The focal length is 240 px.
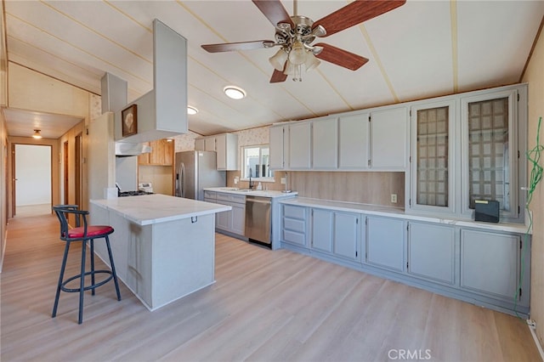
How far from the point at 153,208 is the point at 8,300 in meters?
1.62

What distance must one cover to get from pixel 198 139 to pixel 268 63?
378 cm

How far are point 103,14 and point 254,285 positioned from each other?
3122 mm

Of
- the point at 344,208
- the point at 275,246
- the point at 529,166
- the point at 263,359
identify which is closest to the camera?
the point at 263,359

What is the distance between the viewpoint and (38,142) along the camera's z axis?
6.88 m

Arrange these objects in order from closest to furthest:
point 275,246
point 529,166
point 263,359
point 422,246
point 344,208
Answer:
point 263,359, point 529,166, point 422,246, point 344,208, point 275,246

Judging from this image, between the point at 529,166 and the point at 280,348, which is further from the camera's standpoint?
the point at 529,166

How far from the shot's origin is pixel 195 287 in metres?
2.54

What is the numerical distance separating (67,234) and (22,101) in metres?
3.01

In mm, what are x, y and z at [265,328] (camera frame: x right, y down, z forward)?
(-52, 1210, 1967)

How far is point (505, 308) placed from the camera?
2203 millimetres

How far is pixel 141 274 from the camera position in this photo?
2.35m

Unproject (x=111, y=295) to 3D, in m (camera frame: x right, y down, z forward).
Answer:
(-1.64, 1.17, 2.45)

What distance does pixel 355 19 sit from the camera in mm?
1350

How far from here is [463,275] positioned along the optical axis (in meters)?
2.38

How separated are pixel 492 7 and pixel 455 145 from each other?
1.30 meters

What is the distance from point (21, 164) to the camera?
8.17 m

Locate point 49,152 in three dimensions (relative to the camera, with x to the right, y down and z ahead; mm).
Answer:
(-8101, -1038, 8734)

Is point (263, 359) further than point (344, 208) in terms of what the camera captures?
No

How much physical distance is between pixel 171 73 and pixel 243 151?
2995 millimetres

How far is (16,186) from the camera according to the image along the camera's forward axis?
26.3 ft

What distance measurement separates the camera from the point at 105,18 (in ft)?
7.61

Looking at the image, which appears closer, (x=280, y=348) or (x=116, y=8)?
(x=280, y=348)
